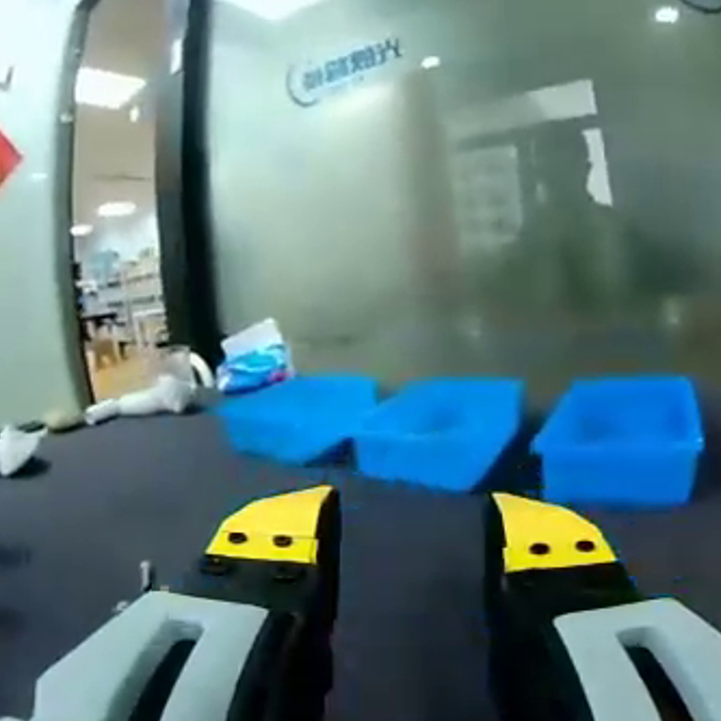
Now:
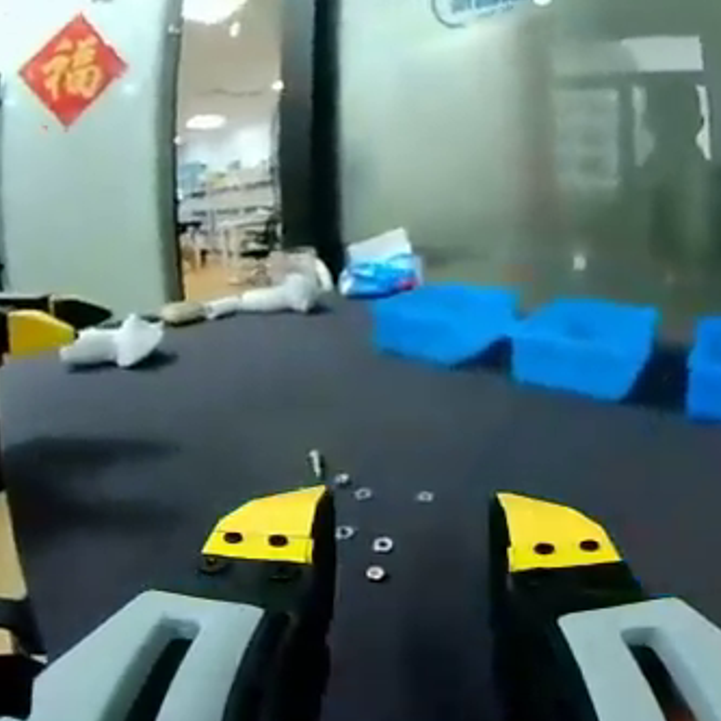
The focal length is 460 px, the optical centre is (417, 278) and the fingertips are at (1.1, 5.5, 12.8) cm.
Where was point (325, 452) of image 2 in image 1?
[155, 563]
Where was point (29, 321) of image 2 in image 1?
out of view
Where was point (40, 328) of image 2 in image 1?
out of view
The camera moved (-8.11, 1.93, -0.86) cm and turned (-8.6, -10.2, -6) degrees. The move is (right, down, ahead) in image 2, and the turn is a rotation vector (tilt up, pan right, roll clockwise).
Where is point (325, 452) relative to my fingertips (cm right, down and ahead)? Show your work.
Same point in image 1: (155, 563)
Lens distortion: too large to triangulate
Depth by eye: about 29.6 cm
Right of the camera: about -6.3 cm
Down from the camera: about 12.0 cm
From the fingertips = (right, down, depth) - fingertips = (-6.3, 12.0, 29.6) - (1.1, 5.5, 12.8) = (-7.4, 6.5, 16.8) cm
Between the fingers? no
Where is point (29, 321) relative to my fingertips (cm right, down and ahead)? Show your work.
Same point in image 1: out of view, so can't triangulate
Depth by eye: about 19.6 cm
Right of the camera: about -22.7 cm
Down from the camera: about 2.5 cm
From the fingertips = (right, down, depth) - fingertips = (-22.7, 2.5, 19.6) - (1.1, 5.5, 12.8) = (-23.8, -3.0, 6.8) cm
Between the fingers? no
